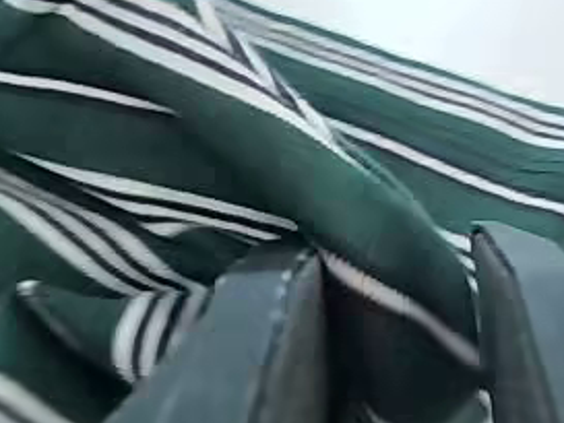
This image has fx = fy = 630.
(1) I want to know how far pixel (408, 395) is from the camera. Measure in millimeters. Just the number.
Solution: 78
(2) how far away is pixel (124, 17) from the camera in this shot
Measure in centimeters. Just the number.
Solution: 11.7
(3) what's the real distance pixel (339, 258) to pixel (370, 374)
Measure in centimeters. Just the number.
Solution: 1.6
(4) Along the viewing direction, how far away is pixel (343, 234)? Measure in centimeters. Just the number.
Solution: 7.8
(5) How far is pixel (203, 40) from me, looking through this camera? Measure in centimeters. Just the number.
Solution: 9.6
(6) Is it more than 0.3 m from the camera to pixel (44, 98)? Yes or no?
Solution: no
